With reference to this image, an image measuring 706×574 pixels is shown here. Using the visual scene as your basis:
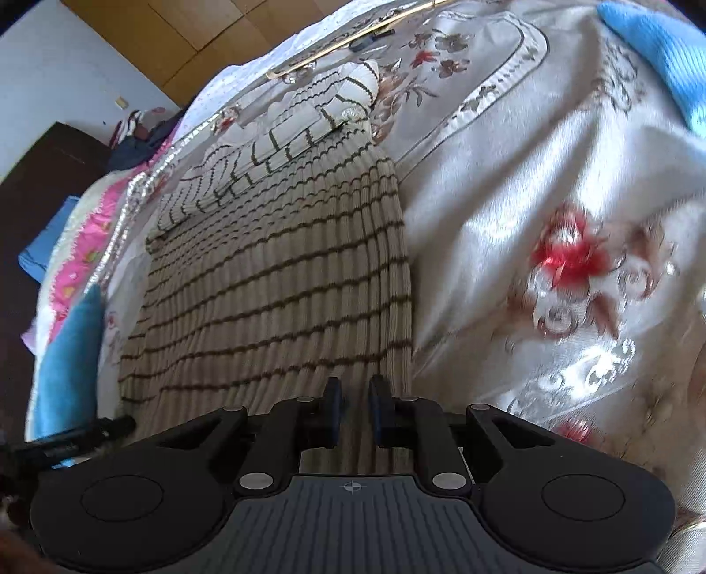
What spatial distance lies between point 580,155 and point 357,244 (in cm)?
15.2

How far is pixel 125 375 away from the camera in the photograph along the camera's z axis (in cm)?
29.1

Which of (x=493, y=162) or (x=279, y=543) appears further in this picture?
(x=493, y=162)

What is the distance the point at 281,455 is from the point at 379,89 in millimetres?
386

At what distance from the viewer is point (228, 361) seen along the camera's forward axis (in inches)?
8.81

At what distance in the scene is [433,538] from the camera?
0.042m

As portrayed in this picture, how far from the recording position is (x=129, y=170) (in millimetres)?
982

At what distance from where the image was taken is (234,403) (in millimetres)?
203

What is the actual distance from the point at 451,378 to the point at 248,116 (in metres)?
0.668

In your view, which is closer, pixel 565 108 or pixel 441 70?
pixel 565 108

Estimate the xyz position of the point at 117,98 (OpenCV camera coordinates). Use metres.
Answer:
(-1.502, -1.311, 1.375)

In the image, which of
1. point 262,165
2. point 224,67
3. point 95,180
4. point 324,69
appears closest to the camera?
point 262,165

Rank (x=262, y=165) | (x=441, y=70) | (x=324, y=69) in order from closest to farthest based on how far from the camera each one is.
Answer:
(x=441, y=70)
(x=262, y=165)
(x=324, y=69)

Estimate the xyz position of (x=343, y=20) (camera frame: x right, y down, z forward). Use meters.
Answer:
(-0.030, -0.785, 0.661)

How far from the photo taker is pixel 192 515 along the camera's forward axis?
44 mm

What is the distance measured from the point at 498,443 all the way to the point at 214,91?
49.17 inches

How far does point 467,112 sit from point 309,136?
0.556 feet

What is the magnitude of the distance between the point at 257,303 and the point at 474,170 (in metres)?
0.178

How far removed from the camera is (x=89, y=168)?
1.035 meters

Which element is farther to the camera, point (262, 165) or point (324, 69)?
point (324, 69)

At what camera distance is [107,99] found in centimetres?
128.8

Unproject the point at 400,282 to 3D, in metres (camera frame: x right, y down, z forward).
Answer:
(0.026, -0.012, 0.182)

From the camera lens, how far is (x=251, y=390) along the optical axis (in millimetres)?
199
